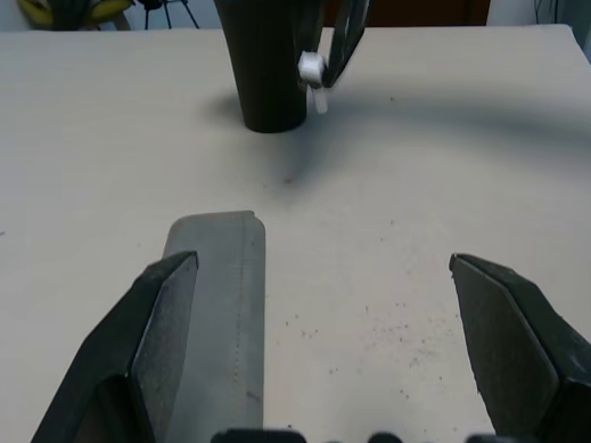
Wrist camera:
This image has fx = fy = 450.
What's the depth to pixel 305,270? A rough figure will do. Approximately 26 cm.
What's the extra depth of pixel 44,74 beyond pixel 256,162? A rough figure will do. 24 cm.
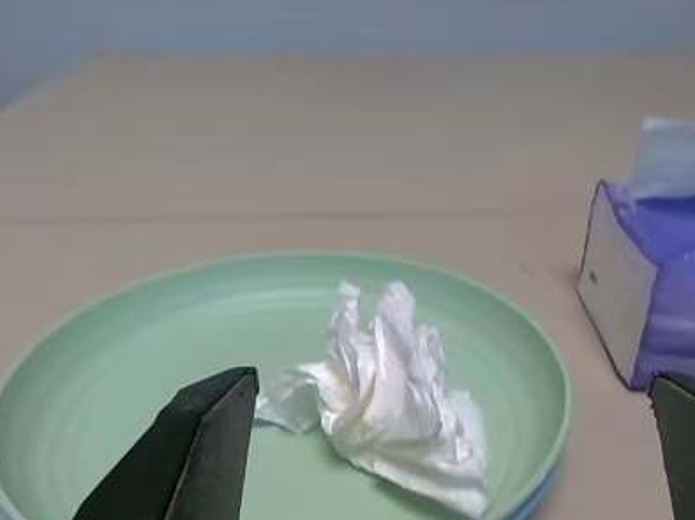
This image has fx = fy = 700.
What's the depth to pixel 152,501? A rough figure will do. Approximately 8 cm.
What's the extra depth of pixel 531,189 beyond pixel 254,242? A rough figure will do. 7 cm.
